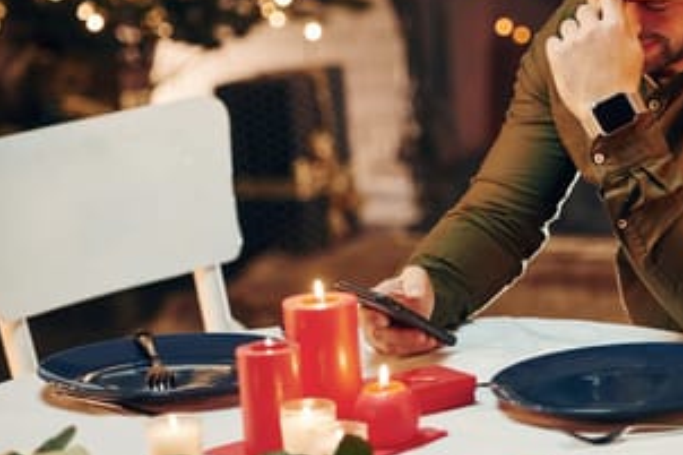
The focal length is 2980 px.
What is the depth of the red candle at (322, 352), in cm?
288.8
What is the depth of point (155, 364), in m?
3.019
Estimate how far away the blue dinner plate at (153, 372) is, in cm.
306.0
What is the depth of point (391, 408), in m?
2.777
